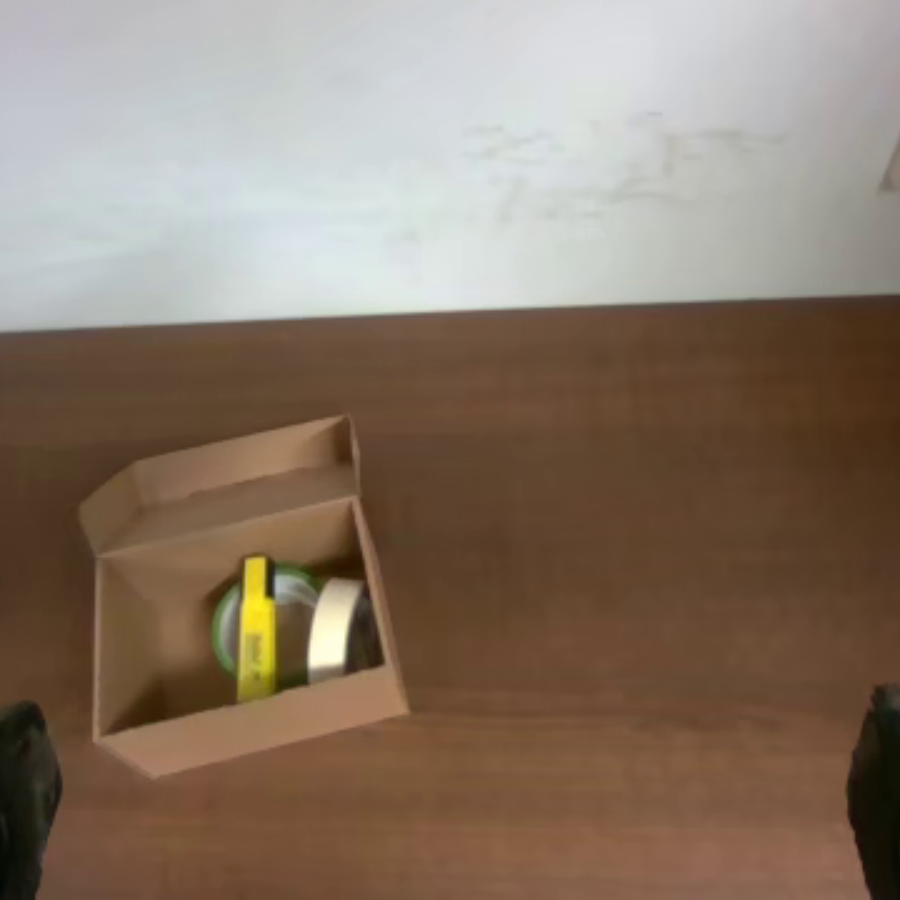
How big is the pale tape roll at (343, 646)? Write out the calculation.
Real span ≈ 6.3 cm
Edges: (343, 581), (343, 673)
Apparent span = 673 − 581 = 92 px
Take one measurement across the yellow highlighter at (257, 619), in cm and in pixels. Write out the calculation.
Real span ≈ 10.4 cm
Edges: (257, 556), (257, 698)
Apparent span = 698 − 556 = 142 px
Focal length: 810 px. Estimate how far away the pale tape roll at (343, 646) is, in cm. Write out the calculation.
Distance = focal length × real span ÷ apparent span = 810 × 6.3 ÷ 92 = 55.5 cm
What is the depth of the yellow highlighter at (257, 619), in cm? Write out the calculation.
Distance = focal length × real span ÷ apparent span = 810 × 10.4 ÷ 142 = 59.3 cm
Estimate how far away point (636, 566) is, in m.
0.658
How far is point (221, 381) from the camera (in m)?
0.800
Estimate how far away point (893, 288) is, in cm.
80.8
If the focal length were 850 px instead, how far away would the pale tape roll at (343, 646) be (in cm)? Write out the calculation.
Distance = focal length × real span ÷ apparent span = 850 × 6.3 ÷ 92 = 58.2 cm
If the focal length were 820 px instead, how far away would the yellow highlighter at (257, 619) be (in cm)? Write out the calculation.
Distance = focal length × real span ÷ apparent span = 820 × 10.4 ÷ 142 = 60.1 cm
